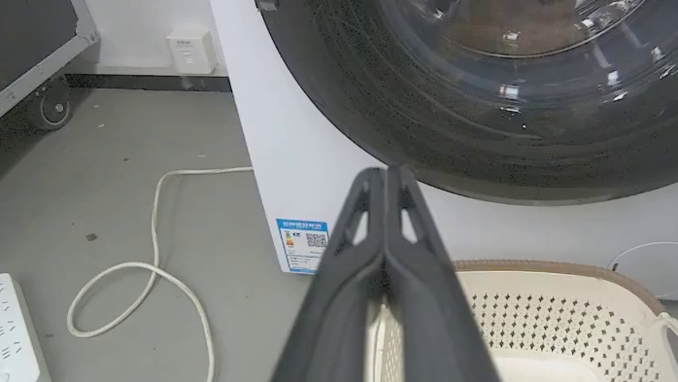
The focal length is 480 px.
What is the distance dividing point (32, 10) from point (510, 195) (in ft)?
3.373

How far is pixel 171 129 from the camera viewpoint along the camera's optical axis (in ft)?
3.648

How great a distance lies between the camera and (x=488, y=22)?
442 mm

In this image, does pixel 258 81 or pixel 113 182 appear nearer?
pixel 258 81

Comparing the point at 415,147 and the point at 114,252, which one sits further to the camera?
the point at 114,252

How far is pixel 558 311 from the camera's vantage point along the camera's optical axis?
1.814 feet

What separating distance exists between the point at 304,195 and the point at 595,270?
1.150 ft

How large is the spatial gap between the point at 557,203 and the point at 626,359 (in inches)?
8.20

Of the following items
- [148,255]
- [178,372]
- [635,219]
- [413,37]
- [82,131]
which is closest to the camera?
[413,37]

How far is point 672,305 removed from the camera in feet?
2.061

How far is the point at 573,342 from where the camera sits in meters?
0.570

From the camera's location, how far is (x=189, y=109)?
116.9cm

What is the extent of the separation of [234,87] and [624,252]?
49.9 cm

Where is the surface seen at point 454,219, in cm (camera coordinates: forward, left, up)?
(57.3, -14.1, -3.5)

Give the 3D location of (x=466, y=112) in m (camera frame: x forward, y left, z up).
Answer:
(0.451, -0.125, 0.076)

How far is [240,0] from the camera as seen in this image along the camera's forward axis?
0.440 metres

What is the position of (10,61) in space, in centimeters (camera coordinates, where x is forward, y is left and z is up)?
(96.1, 63.7, 25.2)

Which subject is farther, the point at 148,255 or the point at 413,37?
the point at 148,255

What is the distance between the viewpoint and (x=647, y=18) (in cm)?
39.3

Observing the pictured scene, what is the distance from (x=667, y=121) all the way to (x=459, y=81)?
192 mm

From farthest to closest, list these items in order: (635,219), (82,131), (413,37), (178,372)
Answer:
(82,131) → (178,372) → (635,219) → (413,37)

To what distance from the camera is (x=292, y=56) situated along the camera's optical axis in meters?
0.436

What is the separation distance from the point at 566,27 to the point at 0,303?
853 millimetres
